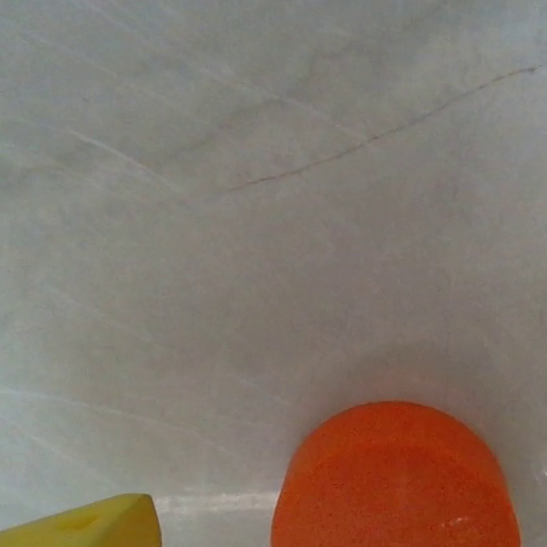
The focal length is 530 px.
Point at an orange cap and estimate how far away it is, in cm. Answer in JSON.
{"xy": [396, 538], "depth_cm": 10.4}
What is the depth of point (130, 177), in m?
0.108
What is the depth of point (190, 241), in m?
0.110
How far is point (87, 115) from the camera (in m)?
0.105
